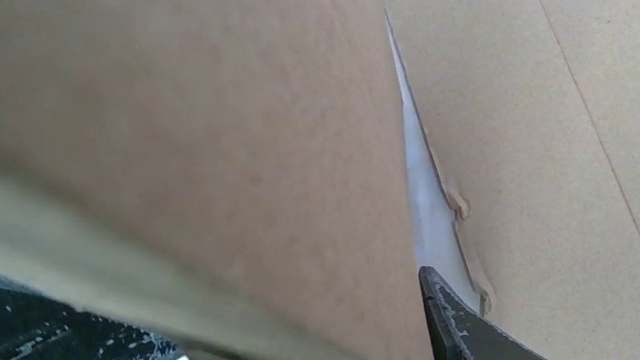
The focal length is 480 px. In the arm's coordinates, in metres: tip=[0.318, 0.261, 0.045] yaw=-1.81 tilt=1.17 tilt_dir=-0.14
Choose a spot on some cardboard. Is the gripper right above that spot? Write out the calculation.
Cardboard: at (631, 70)
Where the gripper would land: (377, 271)
Offset right in the picture ≈ 0.090 m
Offset up in the picture ≈ 0.077 m
Picture right, in the arm's axes = (cos(yaw), sin(yaw)) = (cos(-1.81), sin(-1.81)) = (-0.237, -0.972)
Picture up, in the arm's axes = (-sin(yaw), cos(yaw)) = (0.972, -0.237)
Move = offset right · picture right + offset up · picture up = 0.090 · (-0.237, -0.972) + 0.077 · (0.972, -0.237) = (0.054, -0.106) m
Target = tip + move = (0.318, 0.261) + (0.054, -0.106) = (0.372, 0.155) m
Length of the move = √(0.054² + (-0.106)²) = 0.119 m
Lined up (within 0.02 m)? 0.119 ≥ 0.02, so no
